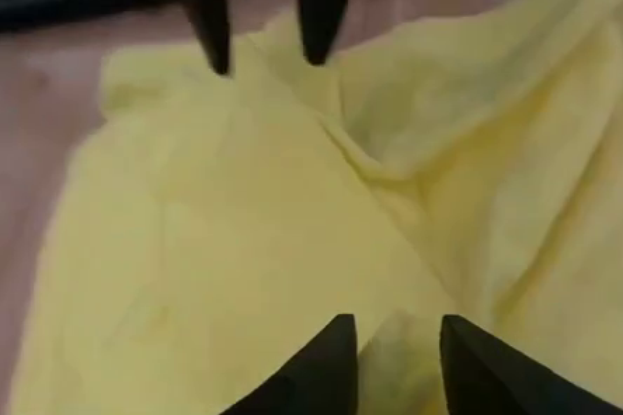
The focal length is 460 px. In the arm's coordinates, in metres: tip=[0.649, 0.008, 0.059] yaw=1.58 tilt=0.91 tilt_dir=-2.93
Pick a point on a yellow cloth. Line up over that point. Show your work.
Yellow cloth: pixel (389, 325)
Spot straight below the gripper: (420, 384)
Gap right in the picture ~ -0.010 m
Gap up in the picture ~ 0.021 m
Picture right, in the arm's axes = (cos(yaw), sin(yaw)) = (cos(1.58), sin(1.58)) = (-0.009, 1.000)
Picture up, in the arm's axes = (-sin(yaw), cos(yaw)) = (-1.000, -0.009)
Move = gap right * picture right + gap up * picture up = -0.010 * (-0.009, 1.000) + 0.021 * (-1.000, -0.009) = (-0.021, -0.010) m
Goal = tip + move = (0.649, 0.008) + (-0.021, -0.010) = (0.628, -0.002) m
Length of the move = sqrt((-0.021)**2 + (-0.010)**2) = 0.023 m
Lined up before the move (within 0.02 m)? 0.023 >= 0.02, so no
